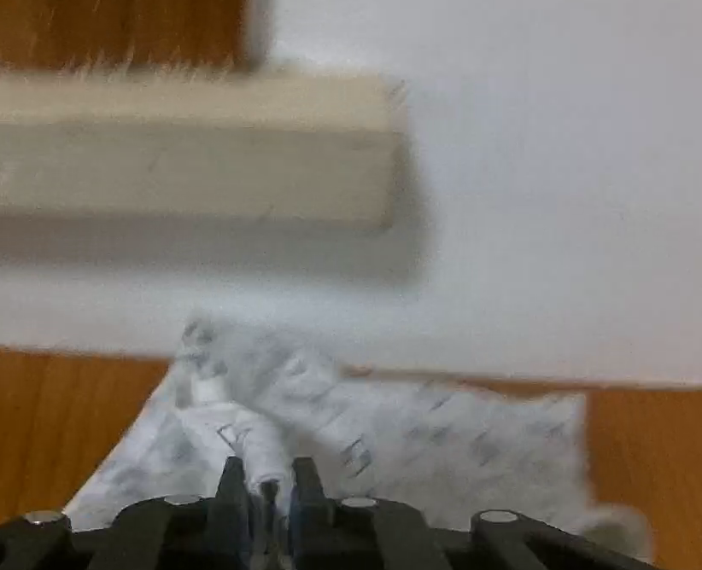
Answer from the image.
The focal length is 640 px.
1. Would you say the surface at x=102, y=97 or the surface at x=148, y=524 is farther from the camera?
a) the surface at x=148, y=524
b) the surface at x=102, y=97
b) the surface at x=102, y=97
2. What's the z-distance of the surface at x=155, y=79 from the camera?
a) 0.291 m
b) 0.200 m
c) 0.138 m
c) 0.138 m
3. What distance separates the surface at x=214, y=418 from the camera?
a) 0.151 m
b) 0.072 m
a) 0.151 m
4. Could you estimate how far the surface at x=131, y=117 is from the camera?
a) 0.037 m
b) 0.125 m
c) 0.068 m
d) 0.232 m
b) 0.125 m
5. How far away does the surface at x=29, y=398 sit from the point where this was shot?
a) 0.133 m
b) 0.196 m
b) 0.196 m
